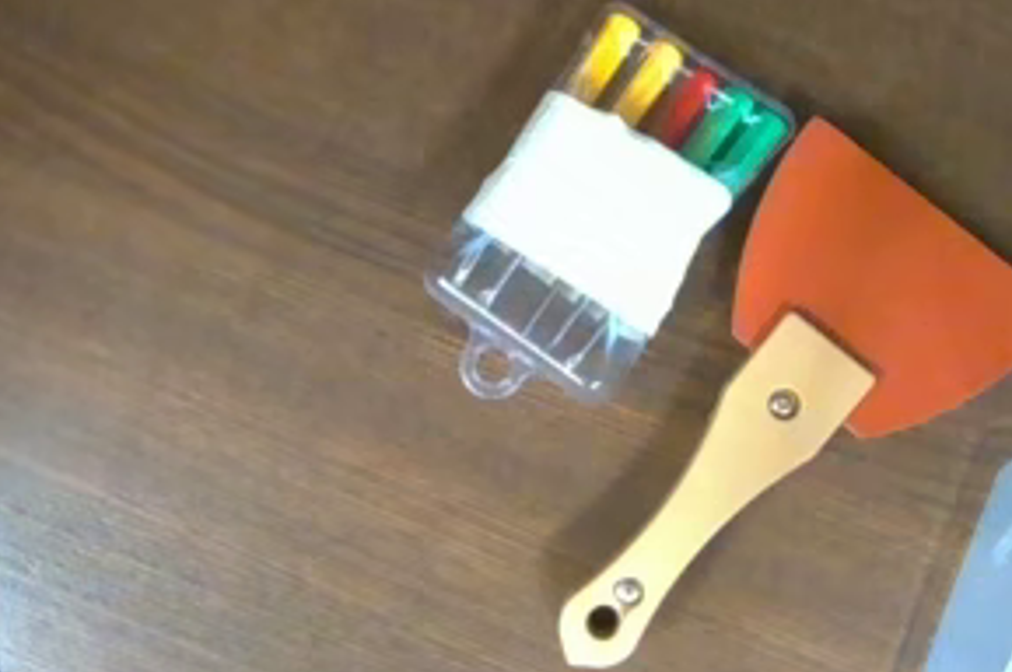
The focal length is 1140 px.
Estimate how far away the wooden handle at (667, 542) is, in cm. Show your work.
Actual size ≈ 12.9 cm
Opposite edges: (569, 661), (834, 343)
Size in pixels = √((834 - 569)² + (661 - 343)²) = 414 px
Depth = focal length · actual size / size in pixels = 1140 · 12.9 / 414 = 35.5 cm
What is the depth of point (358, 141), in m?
0.386
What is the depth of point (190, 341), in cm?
38.7
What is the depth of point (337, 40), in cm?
38.8
